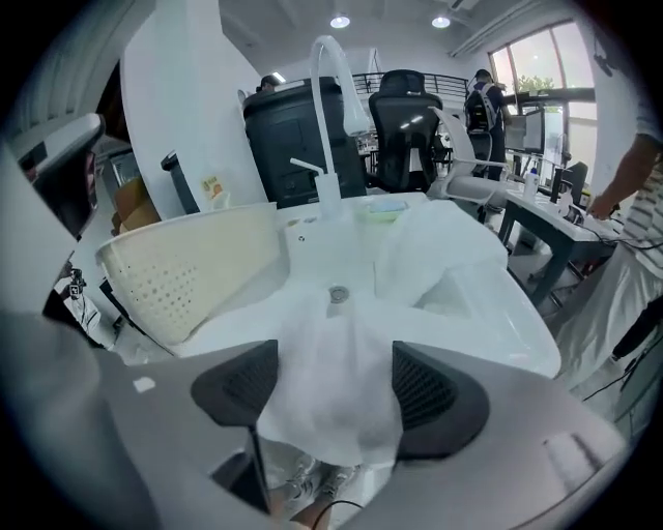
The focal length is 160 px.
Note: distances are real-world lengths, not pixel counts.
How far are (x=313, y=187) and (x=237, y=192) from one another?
404mm

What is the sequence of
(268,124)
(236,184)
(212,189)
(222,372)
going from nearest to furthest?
(222,372) < (212,189) < (236,184) < (268,124)

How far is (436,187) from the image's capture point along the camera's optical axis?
0.894 m

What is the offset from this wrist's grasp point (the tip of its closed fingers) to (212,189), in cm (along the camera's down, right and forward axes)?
(-27.6, -34.6, 27.3)

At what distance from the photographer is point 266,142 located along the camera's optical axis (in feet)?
2.031

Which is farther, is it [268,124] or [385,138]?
[385,138]

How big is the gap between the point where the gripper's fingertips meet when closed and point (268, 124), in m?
0.897

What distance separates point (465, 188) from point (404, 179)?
409 mm

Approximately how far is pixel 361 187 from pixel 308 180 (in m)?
0.293

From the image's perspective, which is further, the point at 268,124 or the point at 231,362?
the point at 268,124

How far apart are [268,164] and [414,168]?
0.929m

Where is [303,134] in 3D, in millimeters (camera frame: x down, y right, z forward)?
(-617, -129, 610)

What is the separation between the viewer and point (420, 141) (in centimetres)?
79.4

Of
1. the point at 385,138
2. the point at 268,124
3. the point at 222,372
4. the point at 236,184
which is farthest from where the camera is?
the point at 385,138

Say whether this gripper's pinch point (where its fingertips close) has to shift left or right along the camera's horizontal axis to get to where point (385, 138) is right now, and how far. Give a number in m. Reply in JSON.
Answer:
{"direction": "right", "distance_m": 0.367}

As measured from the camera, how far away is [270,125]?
572 millimetres

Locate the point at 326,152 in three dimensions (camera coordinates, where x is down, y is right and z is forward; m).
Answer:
(-0.249, -0.007, 0.306)

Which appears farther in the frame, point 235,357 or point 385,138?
point 385,138

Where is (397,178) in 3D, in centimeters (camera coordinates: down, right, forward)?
(-60.6, 47.5, 97.7)

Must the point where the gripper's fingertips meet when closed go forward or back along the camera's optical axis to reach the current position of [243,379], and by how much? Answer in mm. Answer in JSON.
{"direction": "back", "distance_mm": 52}

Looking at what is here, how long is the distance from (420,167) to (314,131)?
753 millimetres

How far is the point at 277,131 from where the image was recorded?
1.946 feet

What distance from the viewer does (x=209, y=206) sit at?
16.38 inches

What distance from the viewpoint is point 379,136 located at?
2.700 feet

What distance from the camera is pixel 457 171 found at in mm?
663

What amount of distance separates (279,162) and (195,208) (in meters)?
0.756

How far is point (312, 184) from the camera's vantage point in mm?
759
